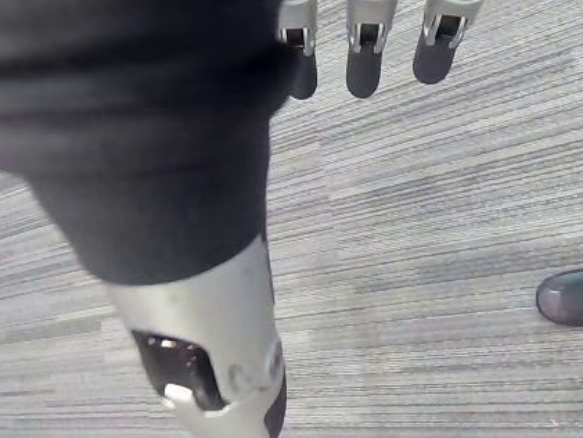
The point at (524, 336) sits 523 mm from the camera.
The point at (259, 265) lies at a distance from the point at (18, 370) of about 1142 mm.
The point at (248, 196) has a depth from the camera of 66 mm.
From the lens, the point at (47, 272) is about 960 mm away.
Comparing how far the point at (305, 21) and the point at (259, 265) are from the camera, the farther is the point at (305, 21).
